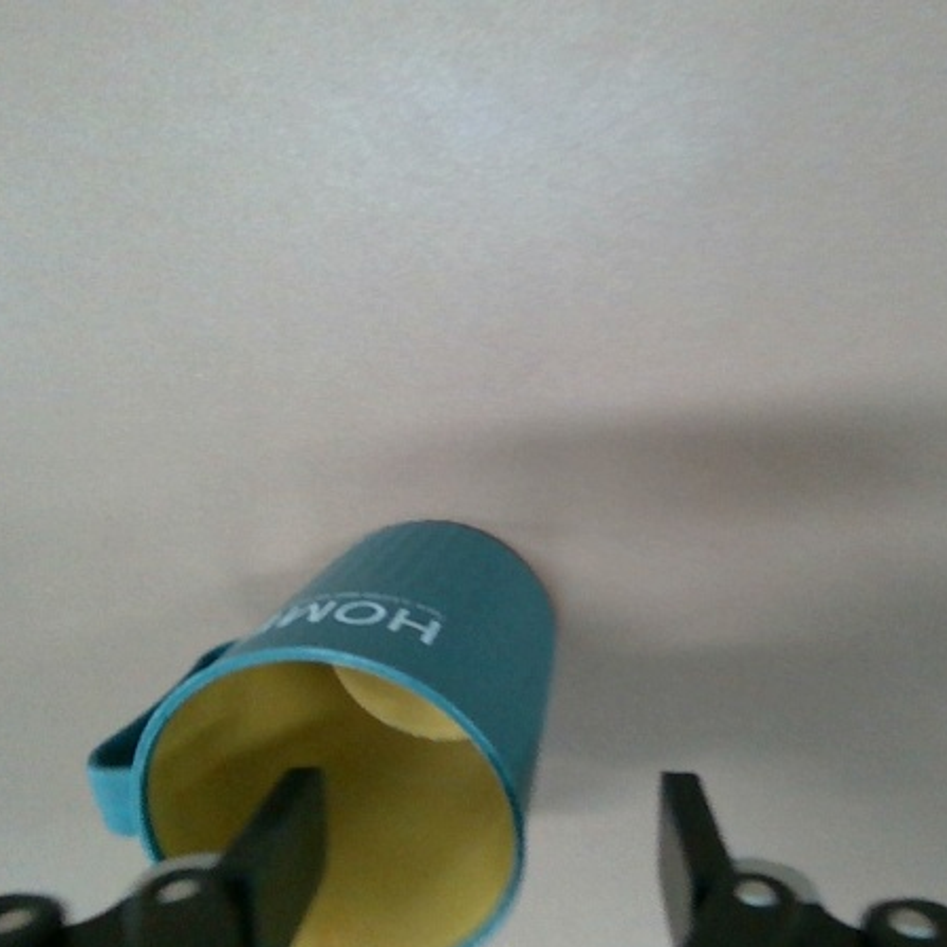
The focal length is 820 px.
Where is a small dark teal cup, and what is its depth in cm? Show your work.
Pixel: (400, 675)
Endpoints: (259, 627), (505, 913)
Size in the image = sqrt((505 - 259)**2 + (913 - 627)**2) = 377 px
True size ~ 7.5 cm
Depth = focal length * true size / size in the image = 820 * 7.5 / 377 = 16.3 cm
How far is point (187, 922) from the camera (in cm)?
10.6
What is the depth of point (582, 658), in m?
0.251
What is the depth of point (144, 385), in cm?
24.2
